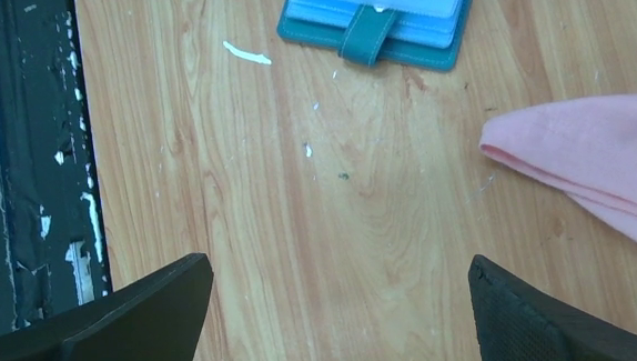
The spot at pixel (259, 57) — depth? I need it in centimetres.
29.1 centimetres
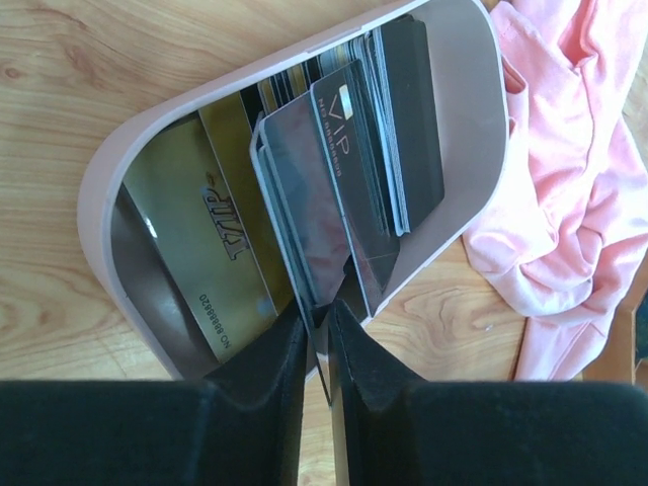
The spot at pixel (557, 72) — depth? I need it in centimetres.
25.2 centimetres
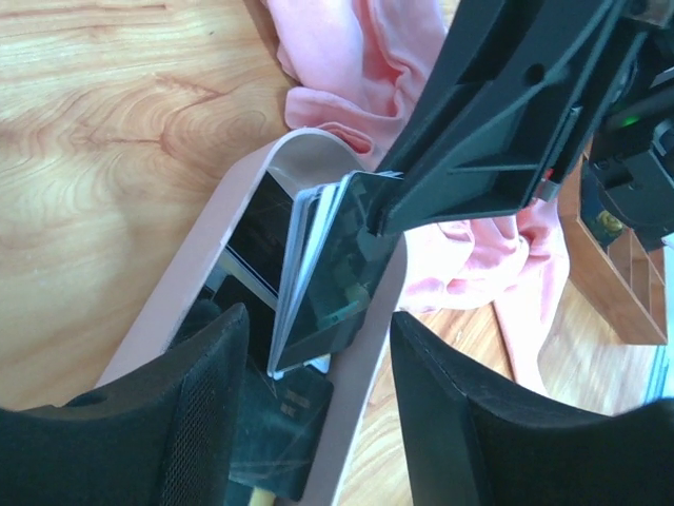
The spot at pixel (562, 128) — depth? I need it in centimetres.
19.4 centimetres
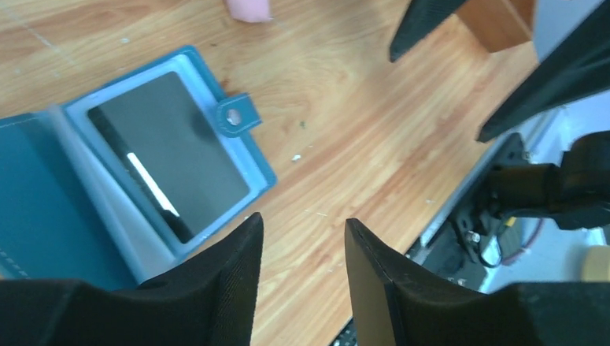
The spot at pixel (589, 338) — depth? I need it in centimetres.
3.0 centimetres
